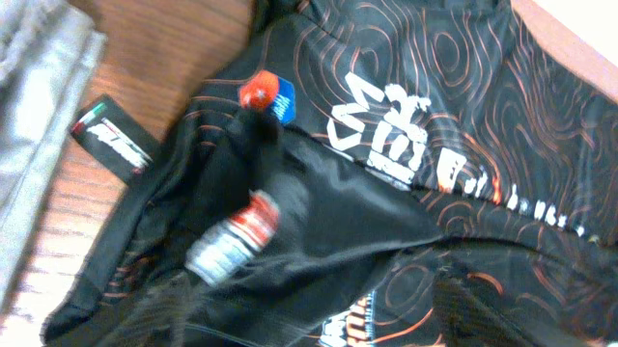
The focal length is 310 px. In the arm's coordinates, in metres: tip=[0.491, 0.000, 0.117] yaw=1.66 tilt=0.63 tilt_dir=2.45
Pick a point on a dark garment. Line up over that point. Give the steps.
Dark garment: at (436, 95)
Spot straight below the gripper: (243, 235)
Offset right in the picture ≈ 0.179 m
Offset up in the picture ≈ 0.098 m
Picture right, in the arm's axes = (cos(yaw), sin(yaw)) = (cos(1.66), sin(1.66)) = (-0.089, 0.996)
Picture up, in the arm's axes = (-sin(yaw), cos(yaw)) = (-0.996, -0.089)
Move = offset right × picture right + offset up × picture up = 0.179 × (-0.089, 0.996) + 0.098 × (-0.996, -0.089) = (-0.114, 0.170) m
New position = tip + move = (0.491, 0.000) + (-0.114, 0.170) = (0.377, 0.170) m
Length of the move = √((-0.114)² + 0.170²) = 0.205 m
Lined up to begin with (within 0.02 m)? 0.205 ≥ 0.02, so no
